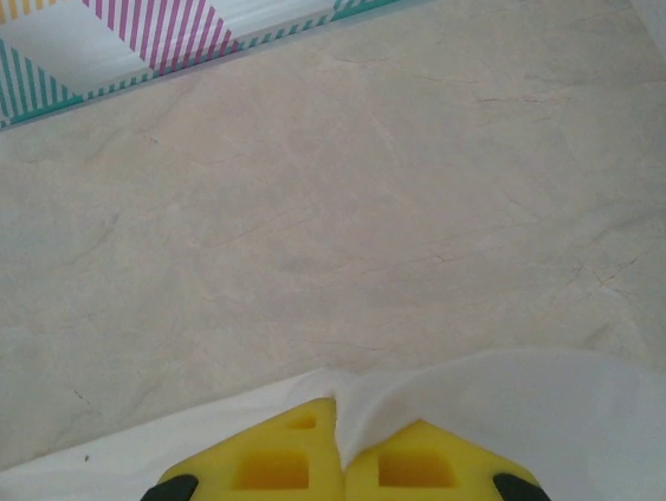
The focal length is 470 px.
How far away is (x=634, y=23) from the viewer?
0.918 ft

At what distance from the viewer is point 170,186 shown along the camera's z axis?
36.2 centimetres

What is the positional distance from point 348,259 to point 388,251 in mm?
26

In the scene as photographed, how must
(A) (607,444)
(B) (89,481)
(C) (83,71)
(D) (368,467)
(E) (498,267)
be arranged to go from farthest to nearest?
1. (C) (83,71)
2. (B) (89,481)
3. (E) (498,267)
4. (A) (607,444)
5. (D) (368,467)

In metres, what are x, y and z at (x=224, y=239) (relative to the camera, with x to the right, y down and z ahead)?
(-0.078, -0.008, 0.332)

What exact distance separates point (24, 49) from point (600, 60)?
1.431 ft

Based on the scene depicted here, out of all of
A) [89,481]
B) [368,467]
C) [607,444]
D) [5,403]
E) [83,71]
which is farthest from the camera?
[83,71]

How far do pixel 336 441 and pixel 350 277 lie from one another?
0.729 ft

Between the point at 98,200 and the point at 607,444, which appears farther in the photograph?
the point at 98,200

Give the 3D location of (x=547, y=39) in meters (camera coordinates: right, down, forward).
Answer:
(0.138, -0.136, 0.295)

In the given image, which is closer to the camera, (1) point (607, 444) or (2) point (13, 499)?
(1) point (607, 444)

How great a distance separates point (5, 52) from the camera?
0.386m

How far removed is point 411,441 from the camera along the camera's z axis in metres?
0.072

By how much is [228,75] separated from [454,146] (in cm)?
19.5

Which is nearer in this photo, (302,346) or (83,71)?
(302,346)

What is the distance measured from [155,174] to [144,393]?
0.550 feet

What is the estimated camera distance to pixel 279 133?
1.122ft

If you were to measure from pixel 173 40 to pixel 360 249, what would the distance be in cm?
24.7

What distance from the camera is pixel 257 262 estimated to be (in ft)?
1.045

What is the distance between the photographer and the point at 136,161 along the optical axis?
0.381 m

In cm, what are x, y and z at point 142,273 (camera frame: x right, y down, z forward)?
(-14.2, 1.7, 34.7)

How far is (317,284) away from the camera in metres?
0.300

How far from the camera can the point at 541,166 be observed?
10.81 inches
